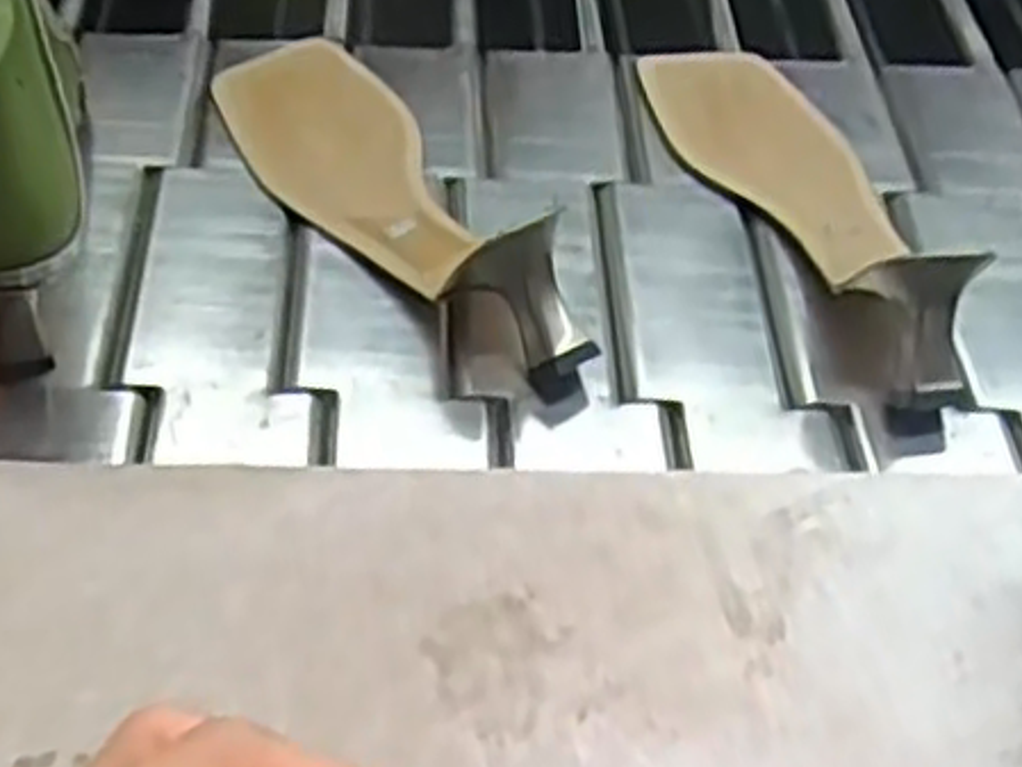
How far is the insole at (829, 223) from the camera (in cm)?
57.6
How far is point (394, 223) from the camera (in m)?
0.535
